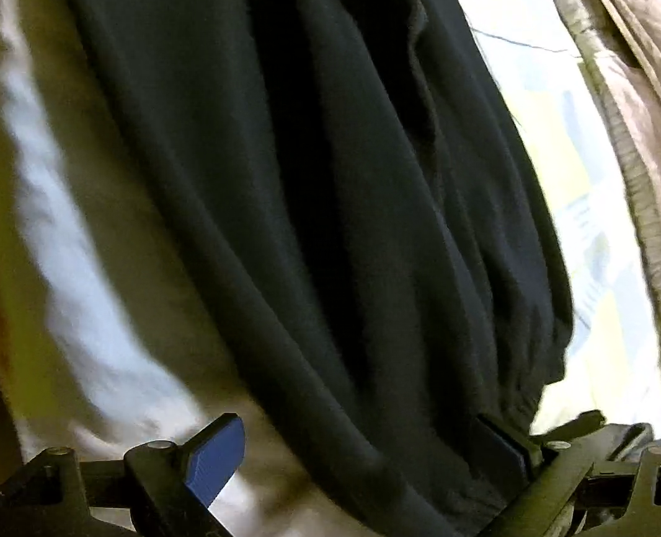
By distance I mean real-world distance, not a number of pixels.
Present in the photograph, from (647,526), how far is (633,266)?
732 mm

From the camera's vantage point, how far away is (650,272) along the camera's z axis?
2.267ft

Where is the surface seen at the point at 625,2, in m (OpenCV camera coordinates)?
(0.522, -0.506, 0.607)

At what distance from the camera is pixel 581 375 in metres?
0.370

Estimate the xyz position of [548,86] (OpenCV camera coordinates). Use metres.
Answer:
(0.267, -0.235, 0.498)

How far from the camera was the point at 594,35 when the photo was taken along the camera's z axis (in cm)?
66.4

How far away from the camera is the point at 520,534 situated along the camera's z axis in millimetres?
57

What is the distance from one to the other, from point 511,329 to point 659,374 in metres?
0.612

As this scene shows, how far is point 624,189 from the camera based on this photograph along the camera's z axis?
68.5 cm

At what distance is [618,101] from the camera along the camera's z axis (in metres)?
0.655

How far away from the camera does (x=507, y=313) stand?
0.285 meters

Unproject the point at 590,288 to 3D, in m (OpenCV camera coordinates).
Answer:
(0.274, 0.016, 0.431)

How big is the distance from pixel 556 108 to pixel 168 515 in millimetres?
579

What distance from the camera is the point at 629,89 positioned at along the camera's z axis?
64.4 cm

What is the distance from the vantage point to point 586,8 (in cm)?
66.4

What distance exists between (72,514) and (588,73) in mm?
910

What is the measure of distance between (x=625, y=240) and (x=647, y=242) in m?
0.116
